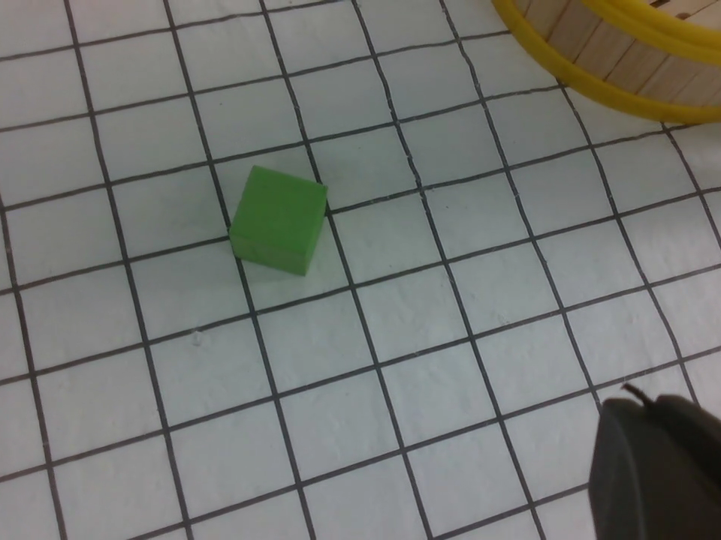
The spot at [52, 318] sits three hundred six millimetres from the camera.
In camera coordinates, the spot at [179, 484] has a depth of two hundred eighty-nine millimetres.
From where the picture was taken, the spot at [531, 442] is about three hundred twelve millimetres away.
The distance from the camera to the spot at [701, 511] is seventy-eight millimetres.
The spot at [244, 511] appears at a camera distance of two hundred eighty-eight millimetres.
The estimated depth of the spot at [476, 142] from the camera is three hundred sixty-four millimetres.
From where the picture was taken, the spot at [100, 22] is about three hundred fifty-nine millimetres away.
